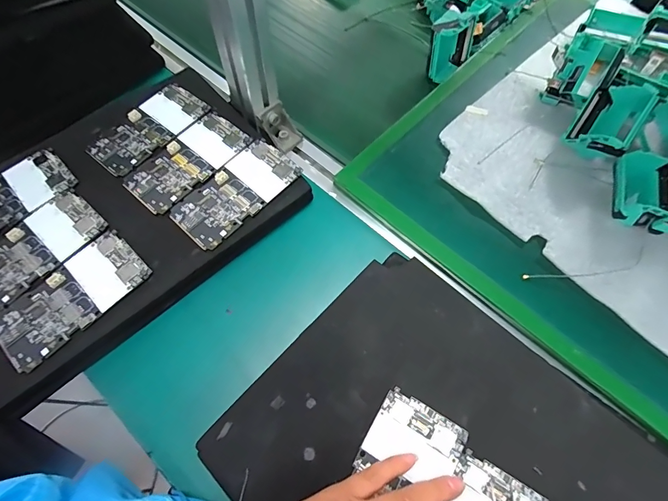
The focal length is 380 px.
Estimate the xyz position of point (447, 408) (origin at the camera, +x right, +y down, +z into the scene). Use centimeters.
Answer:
(9.0, 12.7, 30.9)

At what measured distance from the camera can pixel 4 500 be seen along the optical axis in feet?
0.807

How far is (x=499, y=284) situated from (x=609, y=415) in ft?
0.435

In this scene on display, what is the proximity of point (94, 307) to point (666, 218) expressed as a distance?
53.3 cm

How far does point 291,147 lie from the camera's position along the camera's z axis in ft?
1.504

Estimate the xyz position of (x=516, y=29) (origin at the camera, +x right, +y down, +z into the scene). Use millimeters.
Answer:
(253, -308, 539)

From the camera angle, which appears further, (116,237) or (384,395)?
(116,237)

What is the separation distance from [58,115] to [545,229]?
563 mm

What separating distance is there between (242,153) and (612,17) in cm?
48.6

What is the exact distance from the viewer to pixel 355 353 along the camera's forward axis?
327 mm

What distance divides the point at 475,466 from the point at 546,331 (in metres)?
0.141

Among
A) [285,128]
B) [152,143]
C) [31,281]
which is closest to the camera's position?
[31,281]

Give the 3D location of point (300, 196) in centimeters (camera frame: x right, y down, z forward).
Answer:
(-3.6, -5.7, 39.3)

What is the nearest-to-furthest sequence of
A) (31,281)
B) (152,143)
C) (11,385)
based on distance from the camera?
(11,385), (31,281), (152,143)

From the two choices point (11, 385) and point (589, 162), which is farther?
point (589, 162)

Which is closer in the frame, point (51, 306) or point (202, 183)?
point (51, 306)

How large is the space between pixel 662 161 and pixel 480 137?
172mm

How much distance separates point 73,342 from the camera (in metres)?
0.320

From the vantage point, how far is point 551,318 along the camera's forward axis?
362 mm

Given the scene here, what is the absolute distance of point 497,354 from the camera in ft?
1.079

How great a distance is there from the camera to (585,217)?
403 mm

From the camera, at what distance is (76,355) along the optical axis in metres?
0.317

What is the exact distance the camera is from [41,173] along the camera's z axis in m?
0.384
